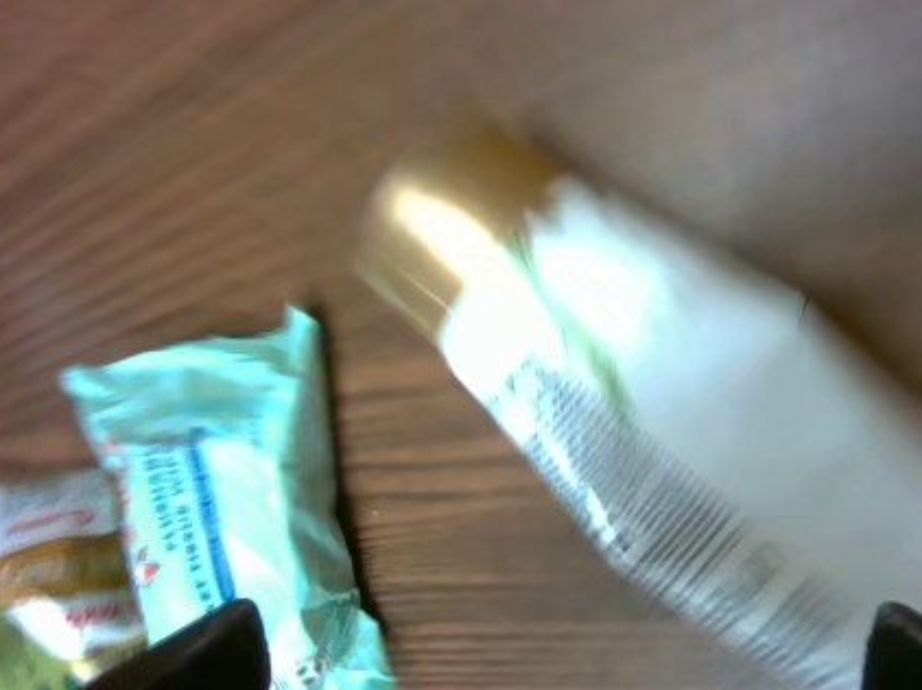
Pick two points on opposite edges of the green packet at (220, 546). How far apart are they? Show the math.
Actual size ~ 5.7 cm
Opposite edges: (132, 571), (334, 515)
Apparent size = sqrt((334 - 132)**2 + (571 - 515)**2) = 210 px
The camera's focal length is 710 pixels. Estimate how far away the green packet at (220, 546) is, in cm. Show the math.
Distance = focal length * actual size / apparent size = 710 * 5.7 / 210 = 19.3 cm
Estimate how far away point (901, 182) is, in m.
0.155
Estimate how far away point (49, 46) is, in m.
0.216
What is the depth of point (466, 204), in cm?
16.2
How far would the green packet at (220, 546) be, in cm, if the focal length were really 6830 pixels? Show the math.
Distance = focal length * actual size / apparent size = 6830 * 5.7 / 210 = 185.4 cm
